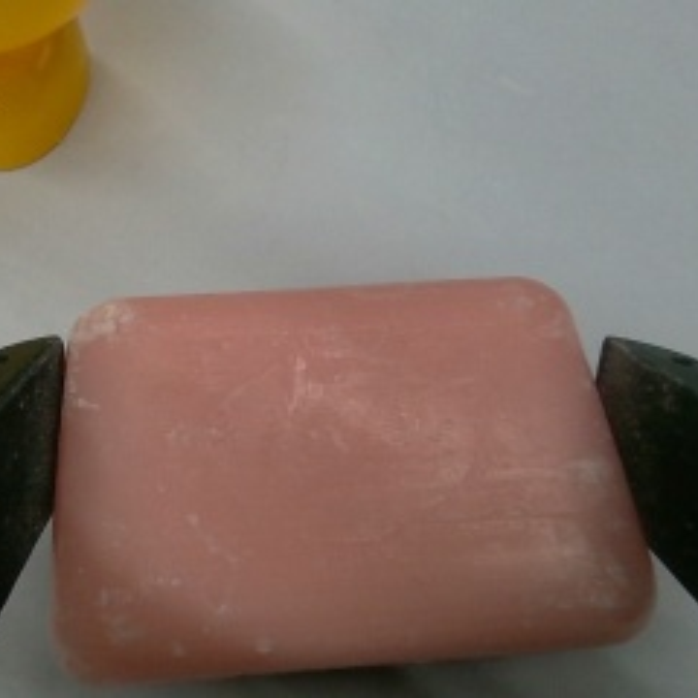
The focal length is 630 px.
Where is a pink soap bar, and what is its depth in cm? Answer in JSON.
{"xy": [347, 501], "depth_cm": 7.3}
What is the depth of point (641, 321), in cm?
12.6
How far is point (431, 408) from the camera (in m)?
0.078
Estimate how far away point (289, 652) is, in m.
0.068
